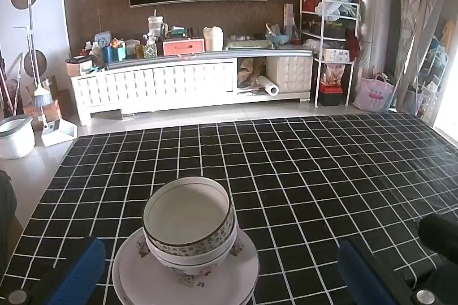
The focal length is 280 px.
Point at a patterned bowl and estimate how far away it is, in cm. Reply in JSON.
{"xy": [189, 217], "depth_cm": 29.6}
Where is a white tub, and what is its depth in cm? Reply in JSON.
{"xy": [12, 138], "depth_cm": 138.1}
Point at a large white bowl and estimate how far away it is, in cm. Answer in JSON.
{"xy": [196, 259], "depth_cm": 27.6}
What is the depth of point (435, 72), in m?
2.022
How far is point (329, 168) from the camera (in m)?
0.582
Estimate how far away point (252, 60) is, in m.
2.090
